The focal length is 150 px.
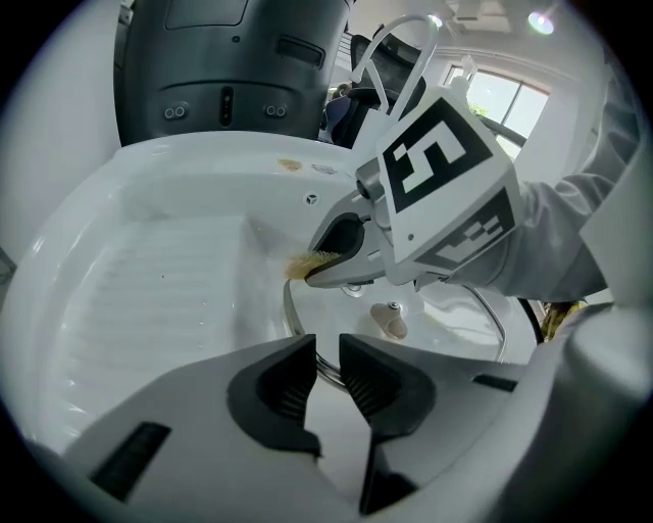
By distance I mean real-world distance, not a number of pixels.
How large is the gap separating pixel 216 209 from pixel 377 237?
0.205 metres

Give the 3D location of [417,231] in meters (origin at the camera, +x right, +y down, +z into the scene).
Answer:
(0.051, -0.016, 0.077)

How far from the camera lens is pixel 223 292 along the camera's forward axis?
11.2cm

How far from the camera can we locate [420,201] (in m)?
0.076

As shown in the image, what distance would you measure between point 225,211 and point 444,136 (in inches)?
9.46

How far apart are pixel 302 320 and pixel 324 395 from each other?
0.107 meters

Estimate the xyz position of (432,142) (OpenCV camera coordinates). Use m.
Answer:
(0.063, -0.070, 0.068)

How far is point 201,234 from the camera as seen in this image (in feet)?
0.491

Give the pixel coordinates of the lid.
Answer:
(454, 312)

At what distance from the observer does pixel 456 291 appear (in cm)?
26.0

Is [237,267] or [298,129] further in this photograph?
[298,129]

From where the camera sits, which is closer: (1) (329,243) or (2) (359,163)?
(1) (329,243)

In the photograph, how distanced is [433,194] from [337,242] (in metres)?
0.118

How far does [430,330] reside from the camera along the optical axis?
26.7 cm

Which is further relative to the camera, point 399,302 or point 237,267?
point 399,302

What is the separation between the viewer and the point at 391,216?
95 mm

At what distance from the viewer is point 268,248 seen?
24.8cm

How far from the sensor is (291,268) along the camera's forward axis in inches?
6.40
